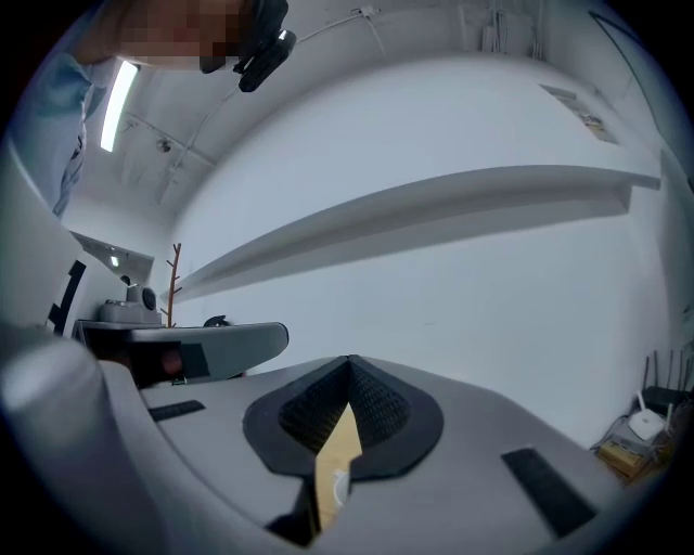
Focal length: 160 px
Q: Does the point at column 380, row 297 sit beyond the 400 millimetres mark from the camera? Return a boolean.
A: true
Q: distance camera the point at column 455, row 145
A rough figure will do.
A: 42 centimetres
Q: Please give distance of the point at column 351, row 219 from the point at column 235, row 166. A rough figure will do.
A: 136 centimetres
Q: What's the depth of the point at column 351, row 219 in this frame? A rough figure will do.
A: 65 centimetres
